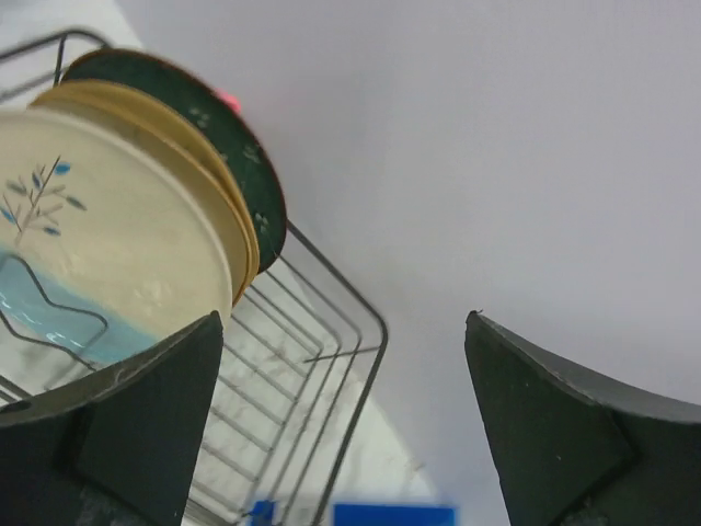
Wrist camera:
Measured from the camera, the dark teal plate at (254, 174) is 10.8 in away.
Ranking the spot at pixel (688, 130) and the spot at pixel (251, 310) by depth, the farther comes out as the spot at pixel (251, 310).
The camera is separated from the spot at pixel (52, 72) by 16.0 in.
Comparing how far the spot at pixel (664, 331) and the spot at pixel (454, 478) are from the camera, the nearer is the spot at pixel (664, 331).
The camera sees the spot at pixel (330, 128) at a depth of 17.1 in.
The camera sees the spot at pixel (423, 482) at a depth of 24.0 in.
